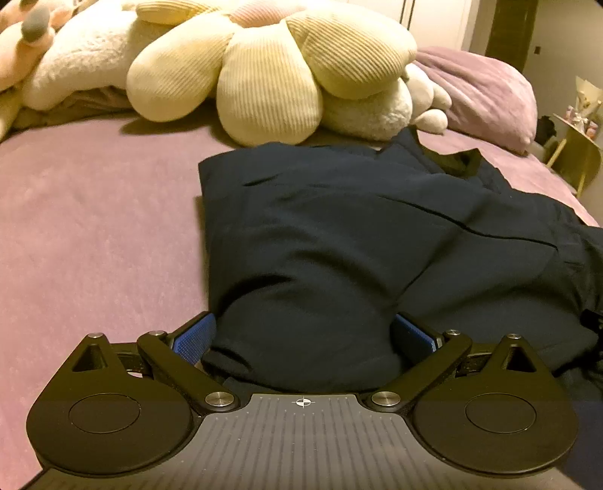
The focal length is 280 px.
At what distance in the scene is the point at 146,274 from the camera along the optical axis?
17.9 cm

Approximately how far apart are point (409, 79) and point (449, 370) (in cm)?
54.6

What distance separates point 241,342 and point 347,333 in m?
0.050

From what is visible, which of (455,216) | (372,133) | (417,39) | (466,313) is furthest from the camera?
(417,39)

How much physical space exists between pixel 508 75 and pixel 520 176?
34.7cm

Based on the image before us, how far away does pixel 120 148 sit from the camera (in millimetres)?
325

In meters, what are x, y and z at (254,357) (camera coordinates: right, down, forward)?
(-0.021, 0.049, 0.119)

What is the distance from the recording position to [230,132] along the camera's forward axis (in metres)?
0.357

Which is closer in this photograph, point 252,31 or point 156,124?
point 252,31

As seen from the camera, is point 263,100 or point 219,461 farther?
point 263,100

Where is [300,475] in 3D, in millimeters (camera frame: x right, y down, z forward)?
(0, 41, 39)

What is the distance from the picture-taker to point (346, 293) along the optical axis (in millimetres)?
137

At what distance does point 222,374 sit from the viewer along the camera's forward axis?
12.2 cm

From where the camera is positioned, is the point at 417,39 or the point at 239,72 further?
the point at 417,39

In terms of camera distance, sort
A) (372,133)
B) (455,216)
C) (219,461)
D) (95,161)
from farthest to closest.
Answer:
(372,133), (95,161), (455,216), (219,461)

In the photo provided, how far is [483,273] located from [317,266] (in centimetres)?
10.6

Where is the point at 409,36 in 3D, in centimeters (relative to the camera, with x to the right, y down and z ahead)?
(19.9, -38.9, 37.7)

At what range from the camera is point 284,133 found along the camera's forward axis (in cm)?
33.9

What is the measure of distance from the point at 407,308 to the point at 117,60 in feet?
1.914

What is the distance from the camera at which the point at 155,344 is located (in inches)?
3.30

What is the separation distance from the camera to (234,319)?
13.4 cm

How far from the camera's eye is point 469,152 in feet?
1.201

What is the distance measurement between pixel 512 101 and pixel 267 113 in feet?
2.102
